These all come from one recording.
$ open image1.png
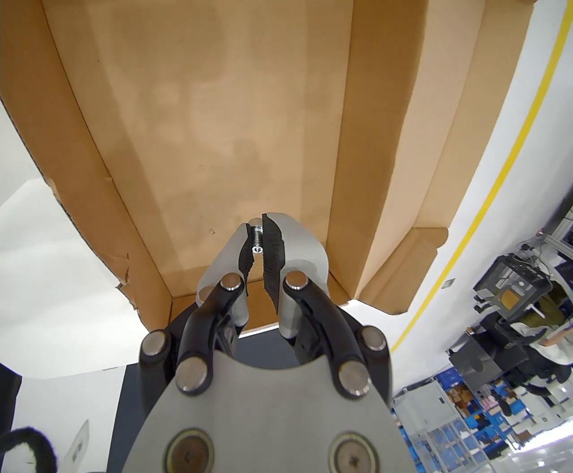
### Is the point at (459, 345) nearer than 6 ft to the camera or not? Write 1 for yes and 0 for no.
0

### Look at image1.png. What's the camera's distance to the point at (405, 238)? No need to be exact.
1 ft

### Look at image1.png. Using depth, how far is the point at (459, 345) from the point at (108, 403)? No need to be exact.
16 ft

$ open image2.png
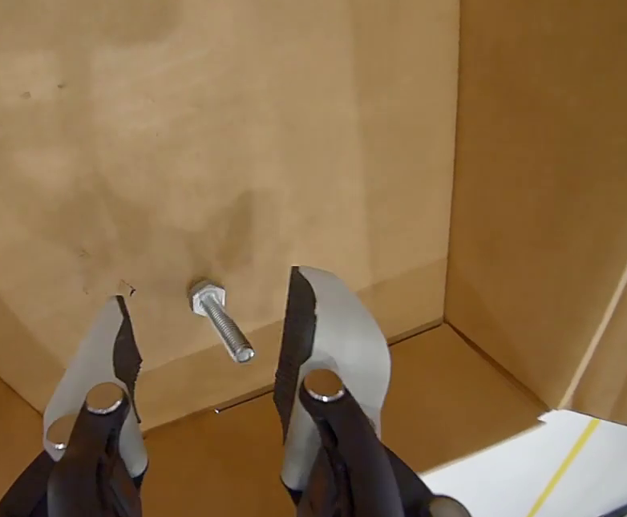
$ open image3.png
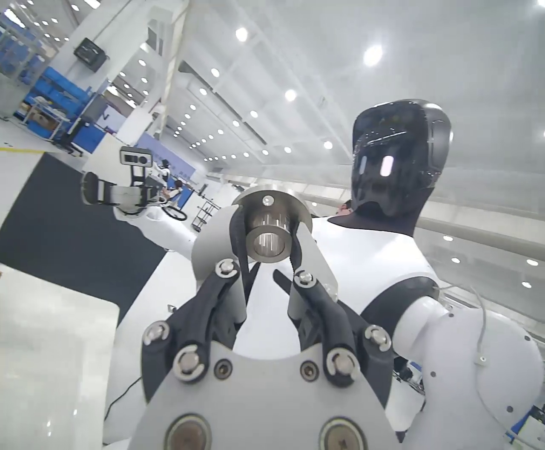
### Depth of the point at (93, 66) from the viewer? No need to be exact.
16 ft

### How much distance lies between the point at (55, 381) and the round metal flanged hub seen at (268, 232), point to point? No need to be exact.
2 ft

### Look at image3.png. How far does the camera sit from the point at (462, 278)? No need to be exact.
24 ft

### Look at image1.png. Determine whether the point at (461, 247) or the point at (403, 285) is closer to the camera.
The point at (403, 285)

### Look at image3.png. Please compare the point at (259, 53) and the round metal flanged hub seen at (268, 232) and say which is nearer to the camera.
The round metal flanged hub seen at (268, 232)

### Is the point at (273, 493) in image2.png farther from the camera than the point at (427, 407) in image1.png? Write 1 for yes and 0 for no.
0

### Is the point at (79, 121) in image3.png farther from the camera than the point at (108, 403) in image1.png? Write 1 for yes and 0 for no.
1

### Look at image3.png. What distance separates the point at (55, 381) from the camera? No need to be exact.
1 ft

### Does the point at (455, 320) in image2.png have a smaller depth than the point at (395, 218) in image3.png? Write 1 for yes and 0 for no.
1

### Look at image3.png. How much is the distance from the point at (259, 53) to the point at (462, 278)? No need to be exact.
34 ft

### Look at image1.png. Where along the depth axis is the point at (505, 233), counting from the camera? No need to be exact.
6 ft

